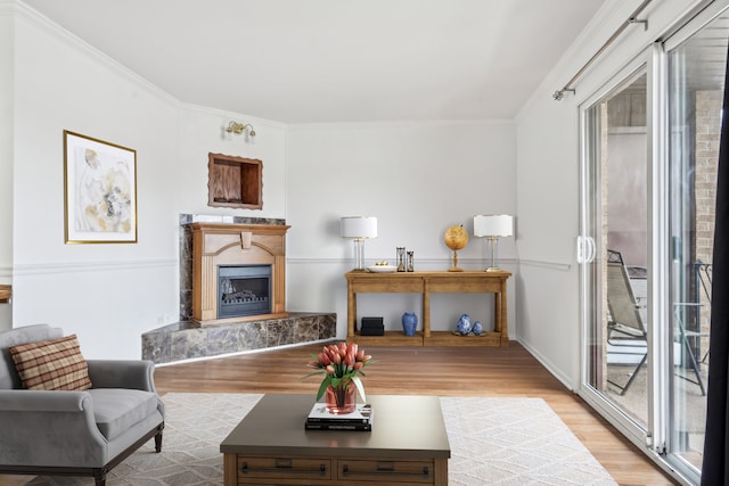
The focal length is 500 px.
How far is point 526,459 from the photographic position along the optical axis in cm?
275

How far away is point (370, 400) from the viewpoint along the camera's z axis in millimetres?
2682

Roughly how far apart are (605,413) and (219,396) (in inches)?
111

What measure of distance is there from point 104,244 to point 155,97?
5.57 ft

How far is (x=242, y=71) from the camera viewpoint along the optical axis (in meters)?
4.56

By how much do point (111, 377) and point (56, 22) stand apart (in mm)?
2599

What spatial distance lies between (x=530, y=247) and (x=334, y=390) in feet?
12.7

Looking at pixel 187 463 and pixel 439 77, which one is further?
pixel 439 77

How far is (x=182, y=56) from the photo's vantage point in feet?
13.8

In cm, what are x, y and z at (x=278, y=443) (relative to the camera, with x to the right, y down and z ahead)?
(-36, 83, 207)

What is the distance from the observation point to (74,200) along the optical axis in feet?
12.9

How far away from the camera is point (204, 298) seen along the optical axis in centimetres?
540

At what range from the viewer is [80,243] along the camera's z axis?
13.1 feet

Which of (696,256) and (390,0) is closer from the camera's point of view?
(696,256)

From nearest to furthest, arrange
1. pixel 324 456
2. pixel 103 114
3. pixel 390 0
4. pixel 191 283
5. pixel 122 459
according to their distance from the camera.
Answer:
1. pixel 324 456
2. pixel 122 459
3. pixel 390 0
4. pixel 103 114
5. pixel 191 283

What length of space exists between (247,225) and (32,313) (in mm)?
2554

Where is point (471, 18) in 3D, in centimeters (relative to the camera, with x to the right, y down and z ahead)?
(74, -156, 349)

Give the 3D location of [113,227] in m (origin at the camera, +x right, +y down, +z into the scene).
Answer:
(-2.21, -0.14, 4.41)

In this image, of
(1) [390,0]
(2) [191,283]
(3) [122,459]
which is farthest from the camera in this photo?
(2) [191,283]

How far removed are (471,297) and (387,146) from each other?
2.17 meters

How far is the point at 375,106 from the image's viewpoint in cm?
569

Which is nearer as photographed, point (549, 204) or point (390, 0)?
point (390, 0)

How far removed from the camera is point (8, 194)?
339cm
